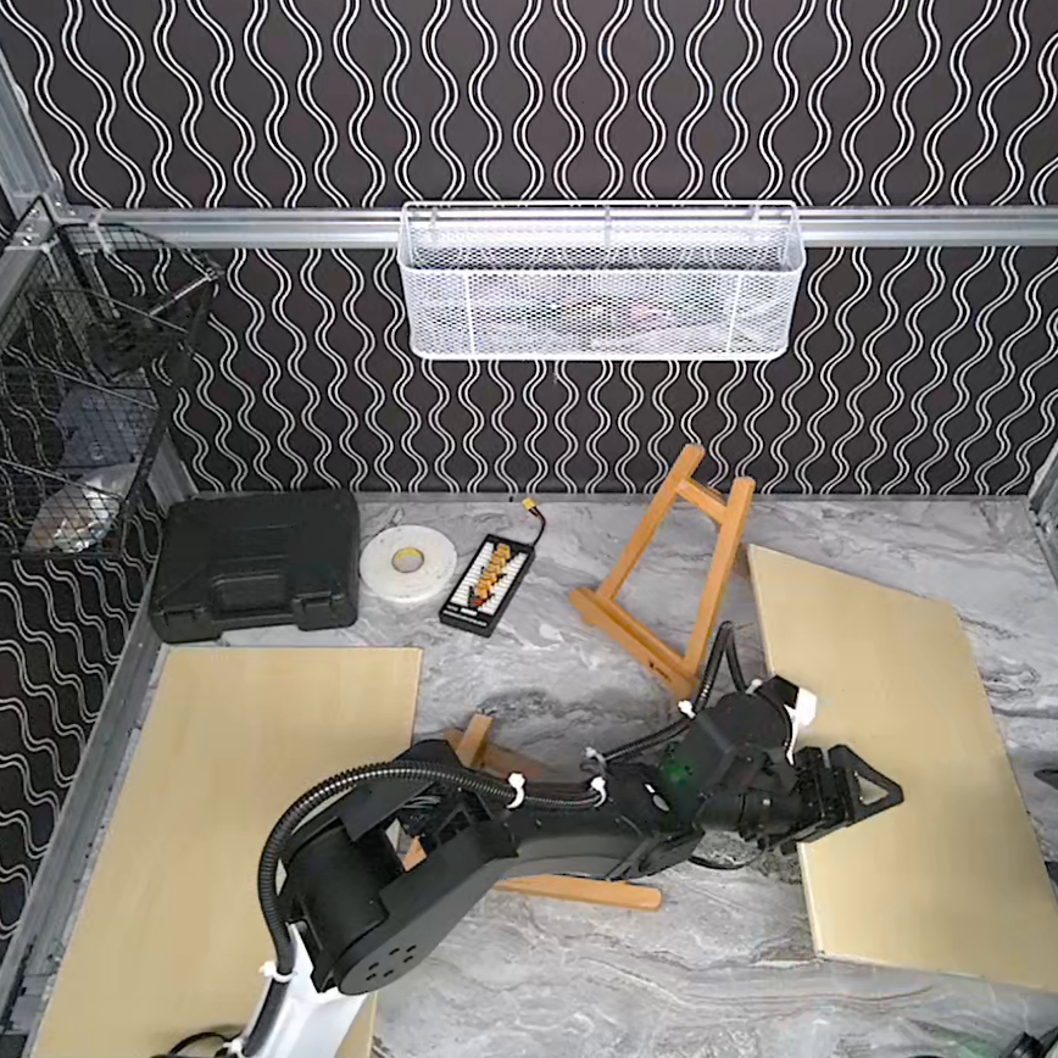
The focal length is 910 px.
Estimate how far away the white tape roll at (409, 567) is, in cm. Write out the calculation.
Endpoints: (360, 567), (458, 567)
Real size ≈ 12.5 cm
Size in the image = 458 - 360 = 98 px
Distance = focal length * real size / size in the image = 910 * 12.5 / 98 = 116.1 cm
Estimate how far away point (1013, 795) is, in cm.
95.4
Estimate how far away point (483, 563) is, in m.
1.14
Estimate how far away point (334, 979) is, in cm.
50.6
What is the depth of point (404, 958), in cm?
51.7
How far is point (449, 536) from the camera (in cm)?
117.9
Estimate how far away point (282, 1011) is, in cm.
57.2
